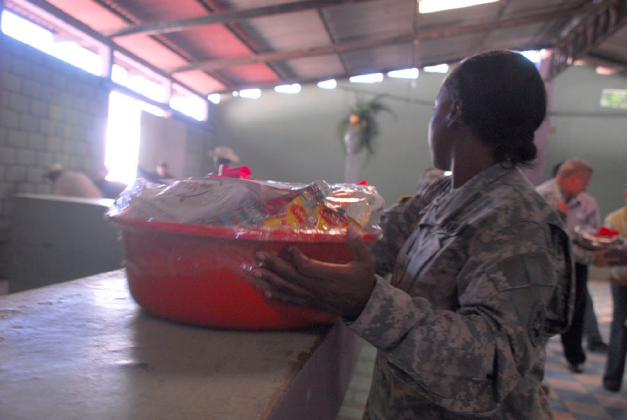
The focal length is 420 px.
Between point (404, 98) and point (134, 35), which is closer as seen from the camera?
point (134, 35)

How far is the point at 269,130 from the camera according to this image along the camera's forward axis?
847 cm

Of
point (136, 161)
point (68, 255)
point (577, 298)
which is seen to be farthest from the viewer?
point (136, 161)

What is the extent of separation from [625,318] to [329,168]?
6213mm

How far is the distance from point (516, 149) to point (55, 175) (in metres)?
4.62

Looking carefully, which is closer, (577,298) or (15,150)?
(577,298)

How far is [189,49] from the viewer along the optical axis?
5.79m

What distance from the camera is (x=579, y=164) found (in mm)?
2736

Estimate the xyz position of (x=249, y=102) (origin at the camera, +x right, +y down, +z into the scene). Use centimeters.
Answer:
(-129, -218, 853)

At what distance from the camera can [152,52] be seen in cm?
569

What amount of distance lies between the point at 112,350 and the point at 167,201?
0.69 feet

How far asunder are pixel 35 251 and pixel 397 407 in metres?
2.22

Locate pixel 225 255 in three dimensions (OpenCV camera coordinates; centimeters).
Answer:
(-12, 6, 59)

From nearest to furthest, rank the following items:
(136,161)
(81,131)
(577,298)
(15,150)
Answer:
(577,298) < (15,150) < (81,131) < (136,161)

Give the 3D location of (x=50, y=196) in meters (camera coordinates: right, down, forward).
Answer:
(-1.48, -0.08, 2.37)

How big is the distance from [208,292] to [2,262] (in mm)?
4471

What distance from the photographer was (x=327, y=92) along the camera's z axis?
8258mm

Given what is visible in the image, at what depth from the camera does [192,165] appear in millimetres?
7820

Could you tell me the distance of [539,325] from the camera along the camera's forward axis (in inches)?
22.5

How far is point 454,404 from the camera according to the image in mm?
551

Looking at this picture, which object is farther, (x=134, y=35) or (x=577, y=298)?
(x=134, y=35)

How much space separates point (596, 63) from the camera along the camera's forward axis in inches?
277

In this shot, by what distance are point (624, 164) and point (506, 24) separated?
3.51 meters
